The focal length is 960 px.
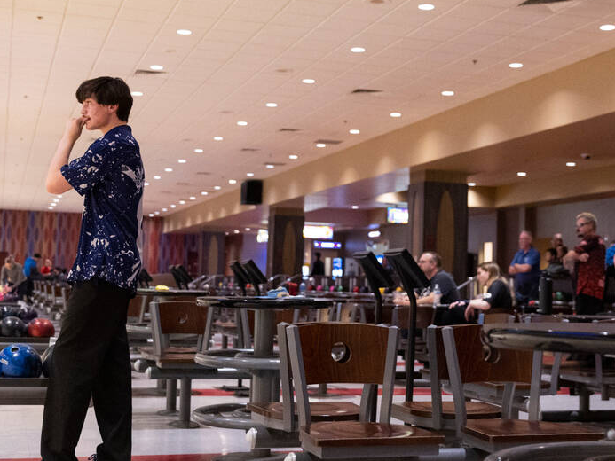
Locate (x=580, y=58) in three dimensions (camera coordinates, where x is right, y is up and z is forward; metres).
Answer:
(3.14, 1.98, 10.76)

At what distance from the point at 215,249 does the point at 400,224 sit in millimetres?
12082

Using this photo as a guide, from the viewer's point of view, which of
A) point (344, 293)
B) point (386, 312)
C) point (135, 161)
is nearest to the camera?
point (135, 161)

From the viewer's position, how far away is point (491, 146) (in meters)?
13.1

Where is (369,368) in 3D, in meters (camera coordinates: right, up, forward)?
(0.22, -0.49, 3.43)

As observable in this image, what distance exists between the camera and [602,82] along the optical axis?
1047 centimetres

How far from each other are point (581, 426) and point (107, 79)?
2291mm

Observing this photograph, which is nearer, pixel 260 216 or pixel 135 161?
pixel 135 161

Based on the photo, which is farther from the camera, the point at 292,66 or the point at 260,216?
the point at 260,216

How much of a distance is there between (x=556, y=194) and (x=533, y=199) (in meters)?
0.88

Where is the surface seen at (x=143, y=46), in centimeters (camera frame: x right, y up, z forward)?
(-187, 210, 1090)

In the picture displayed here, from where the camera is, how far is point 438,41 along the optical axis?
10225 millimetres

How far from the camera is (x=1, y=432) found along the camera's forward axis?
18.4 ft

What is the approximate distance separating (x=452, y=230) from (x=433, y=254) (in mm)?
5670

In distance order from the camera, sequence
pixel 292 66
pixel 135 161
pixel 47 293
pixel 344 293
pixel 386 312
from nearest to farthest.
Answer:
pixel 135 161, pixel 386 312, pixel 292 66, pixel 344 293, pixel 47 293

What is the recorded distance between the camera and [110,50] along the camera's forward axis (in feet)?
36.5

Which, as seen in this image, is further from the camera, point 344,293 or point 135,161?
point 344,293

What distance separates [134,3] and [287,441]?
263 inches

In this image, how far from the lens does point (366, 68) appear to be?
38.1 ft

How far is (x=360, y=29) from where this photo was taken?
9.86 metres

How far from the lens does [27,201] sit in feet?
108

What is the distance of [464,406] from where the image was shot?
3.24 m

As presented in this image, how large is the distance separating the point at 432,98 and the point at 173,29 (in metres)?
4.57
